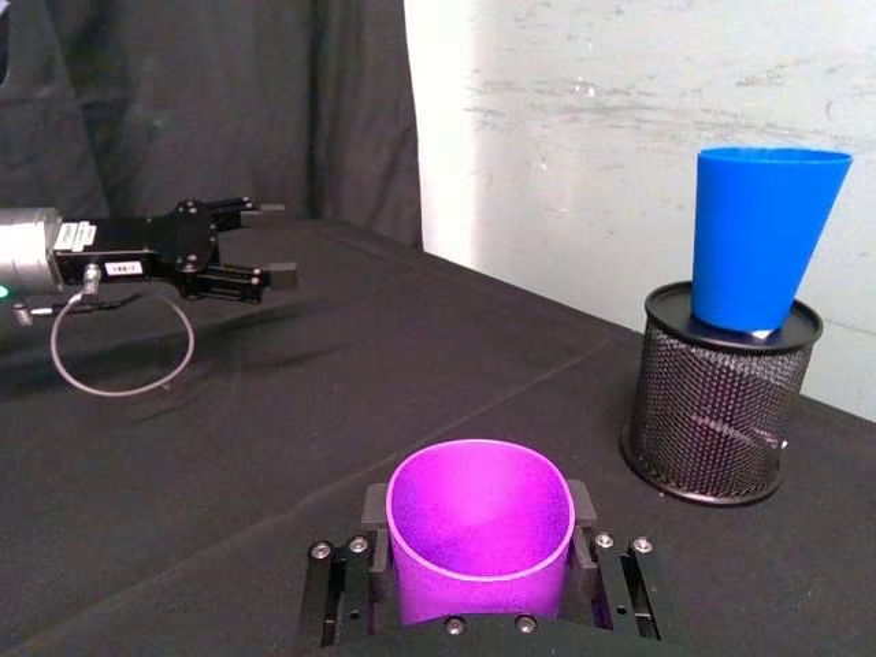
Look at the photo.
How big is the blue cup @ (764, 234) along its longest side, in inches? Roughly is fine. 4 in
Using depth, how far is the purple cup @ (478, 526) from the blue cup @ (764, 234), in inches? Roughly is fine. 7 in
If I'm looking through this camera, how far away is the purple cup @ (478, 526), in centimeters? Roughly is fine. 17 cm
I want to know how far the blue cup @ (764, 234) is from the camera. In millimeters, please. 238 mm
